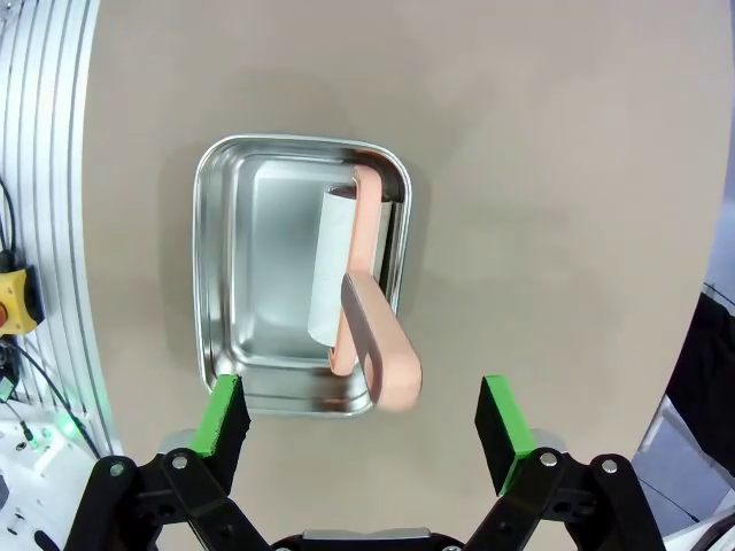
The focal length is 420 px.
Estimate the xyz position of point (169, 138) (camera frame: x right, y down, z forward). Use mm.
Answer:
(-144, -104, 264)

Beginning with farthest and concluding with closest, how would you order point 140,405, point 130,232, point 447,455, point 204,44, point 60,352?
point 60,352 > point 447,455 > point 140,405 > point 130,232 > point 204,44

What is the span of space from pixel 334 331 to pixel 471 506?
0.294 meters

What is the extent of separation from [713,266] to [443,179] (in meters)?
1.735

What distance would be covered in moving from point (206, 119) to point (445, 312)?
9.16 inches

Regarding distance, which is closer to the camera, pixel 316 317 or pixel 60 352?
pixel 316 317

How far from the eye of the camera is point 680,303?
0.350 m

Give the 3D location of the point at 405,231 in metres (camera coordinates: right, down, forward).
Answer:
(0.022, -0.030, 0.243)

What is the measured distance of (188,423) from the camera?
340 mm

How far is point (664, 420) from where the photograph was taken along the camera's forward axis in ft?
4.844

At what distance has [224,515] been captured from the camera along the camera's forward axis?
76mm

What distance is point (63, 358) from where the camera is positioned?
0.467m

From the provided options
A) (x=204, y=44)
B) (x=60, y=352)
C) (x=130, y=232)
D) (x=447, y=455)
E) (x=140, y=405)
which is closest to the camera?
(x=204, y=44)

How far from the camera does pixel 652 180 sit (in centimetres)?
30.5

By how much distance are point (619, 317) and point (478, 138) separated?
22.0 cm

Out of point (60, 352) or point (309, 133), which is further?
point (60, 352)

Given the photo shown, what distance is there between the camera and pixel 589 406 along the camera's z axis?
14.89 inches

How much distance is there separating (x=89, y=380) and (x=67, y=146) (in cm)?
31.8

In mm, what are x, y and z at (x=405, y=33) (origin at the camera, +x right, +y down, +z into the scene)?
(26, -175, 256)

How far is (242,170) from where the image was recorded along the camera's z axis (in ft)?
0.892

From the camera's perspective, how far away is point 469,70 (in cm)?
26.8

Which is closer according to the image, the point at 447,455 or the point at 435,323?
the point at 435,323

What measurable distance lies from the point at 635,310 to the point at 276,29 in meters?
0.394
